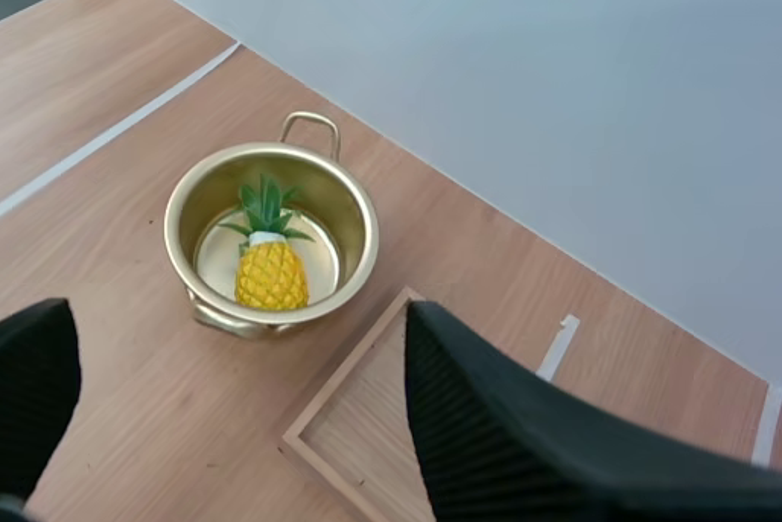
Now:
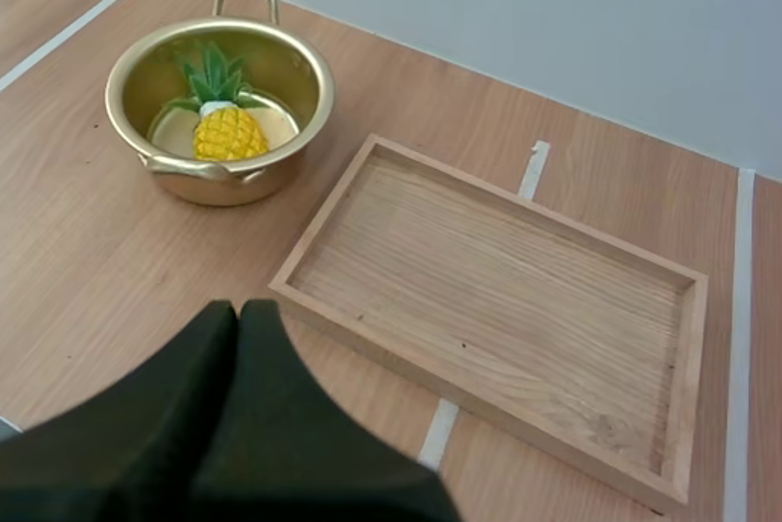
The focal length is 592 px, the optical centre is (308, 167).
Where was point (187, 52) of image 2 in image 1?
[247, 172]
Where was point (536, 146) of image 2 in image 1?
[565, 321]
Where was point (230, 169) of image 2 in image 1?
[266, 322]
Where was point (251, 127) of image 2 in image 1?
[294, 270]
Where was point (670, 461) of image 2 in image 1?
out of view
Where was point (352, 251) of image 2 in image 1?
[366, 408]
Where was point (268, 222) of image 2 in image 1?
[293, 358]
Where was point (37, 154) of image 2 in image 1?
[93, 242]
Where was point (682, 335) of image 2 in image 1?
out of view
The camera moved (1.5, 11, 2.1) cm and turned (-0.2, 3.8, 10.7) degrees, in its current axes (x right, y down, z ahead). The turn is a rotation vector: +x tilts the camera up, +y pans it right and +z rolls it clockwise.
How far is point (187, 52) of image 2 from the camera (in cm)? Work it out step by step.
Same point in image 1: (247, 172)
Lens distortion: small
Without the rotation = (247, 172) rotated by (0.2, -3.8, -10.7) degrees = (209, 185)
Parallax in y = 185 - 52 = 133 px
Pixels from centre = 185 - 167 = 18 px
Depth = (focal length * move down - pixels from centre * move ahead) / parallax = (592 * 11 - 18 * 2.1) / 133 = (6512 - 37.8) / 133 = 6474.2 / 133 = 48.7 cm
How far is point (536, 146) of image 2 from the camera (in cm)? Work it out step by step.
Same point in image 1: (565, 321)
Lens distortion: small
Without the rotation = (565, 321) rotated by (0.2, -3.8, -10.7) degrees = (543, 269)
Parallax in y = 269 - 146 = 123 px
Pixels from centre = 269 - 167 = 102 px
Depth = (focal length * move down - pixels from centre * move ahead) / parallax = (592 * 11 - 102 * 2.1) / 123 = (6512 - 214.2) / 123 = 6297.8 / 123 = 51.2 cm
